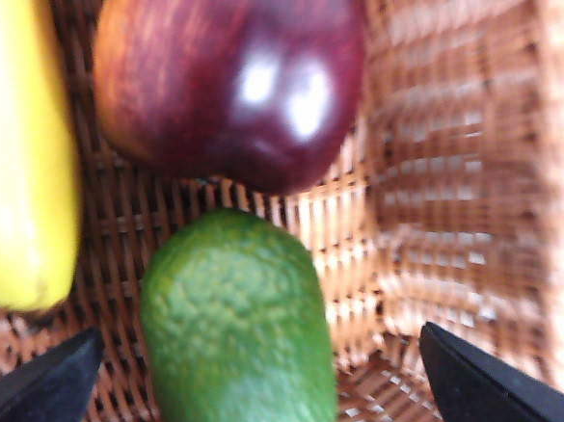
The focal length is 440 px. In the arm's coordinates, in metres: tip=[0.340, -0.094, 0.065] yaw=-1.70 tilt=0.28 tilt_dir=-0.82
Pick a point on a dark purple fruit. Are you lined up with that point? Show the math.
Dark purple fruit: pixel (235, 87)
Going straight down, the gripper lands at: (266, 336)
Gap right in the image ≈ -0.010 m
Gap up in the image ≈ 0.064 m
Image right, in the arm's axes = (cos(yaw), sin(yaw)) = (cos(-1.70), sin(-1.70)) = (-0.129, -0.992)
Image up, in the arm's axes = (-sin(yaw), cos(yaw)) = (0.992, -0.129)
Move = gap right × image right + gap up × image up = -0.010 × (-0.129, -0.992) + 0.064 × (0.992, -0.129) = (0.065, 0.002) m
New position = tip + move = (0.340, -0.094) + (0.065, 0.002) = (0.405, -0.092) m
Distance to move = √(0.065² + 0.002²) = 0.065 m
Lined up (within 0.02 m)? 0.065 ≥ 0.02, so no
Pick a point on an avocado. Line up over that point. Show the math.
Avocado: pixel (235, 337)
Going straight down, the gripper lands at: (266, 336)
Gap right in the image ≈ -0.011 m
Gap up in the image ≈ 0.010 m
Image right, in the arm's axes = (cos(yaw), sin(yaw)) = (cos(-1.70), sin(-1.70)) = (-0.129, -0.992)
Image up, in the arm's axes = (-sin(yaw), cos(yaw)) = (0.992, -0.129)
Move = gap right × image right + gap up × image up = -0.011 × (-0.129, -0.992) + 0.010 × (0.992, -0.129) = (0.011, 0.010) m
New position = tip + move = (0.340, -0.094) + (0.011, 0.010) = (0.351, -0.084) m
Distance to move = √(0.011² + 0.010²) = 0.015 m
Lined up to begin with (within 0.02 m)? 0.015 < 0.02, so yes
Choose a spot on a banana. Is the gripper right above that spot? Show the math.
Banana: pixel (5, 153)
Going straight down, the gripper lands at: (266, 336)
Gap right in the image ≈ -0.061 m
Gap up in the image ≈ 0.052 m
Image right, in the arm's axes = (cos(yaw), sin(yaw)) = (cos(-1.70), sin(-1.70)) = (-0.129, -0.992)
Image up, in the arm's axes = (-sin(yaw), cos(yaw)) = (0.992, -0.129)
Move = gap right × image right + gap up × image up = -0.061 × (-0.129, -0.992) + 0.052 × (0.992, -0.129) = (0.059, 0.054) m
New position = tip + move = (0.340, -0.094) + (0.059, 0.054) = (0.399, -0.040) m
Distance to move = √(0.059² + 0.054²) = 0.080 m
Lined up (within 0.02 m)? 0.080 ≥ 0.02, so no
